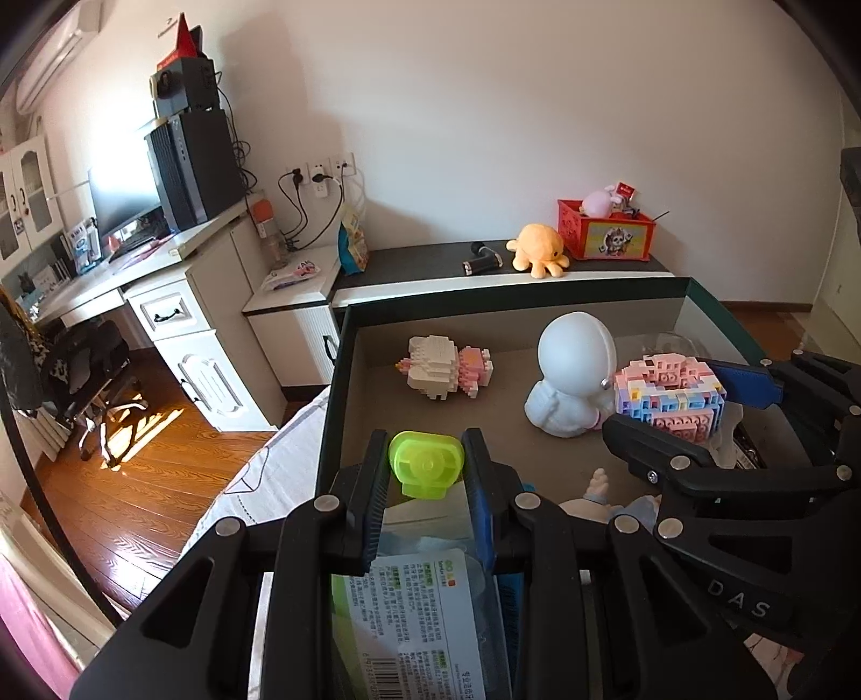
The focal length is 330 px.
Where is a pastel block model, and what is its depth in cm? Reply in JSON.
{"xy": [671, 392], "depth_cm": 10.5}
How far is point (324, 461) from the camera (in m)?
0.126
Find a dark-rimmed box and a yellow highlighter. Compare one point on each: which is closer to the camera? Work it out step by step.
Dark-rimmed box: at (340, 373), depth ≈ 16.9 cm
Yellow highlighter: at (427, 464), depth ≈ 10.3 cm
Depths: 10.3 < 16.9
Closer to the camera: yellow highlighter
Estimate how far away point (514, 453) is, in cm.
17.3
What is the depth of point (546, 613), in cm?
4.2
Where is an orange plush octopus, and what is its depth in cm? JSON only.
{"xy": [540, 256], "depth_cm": 91.7}
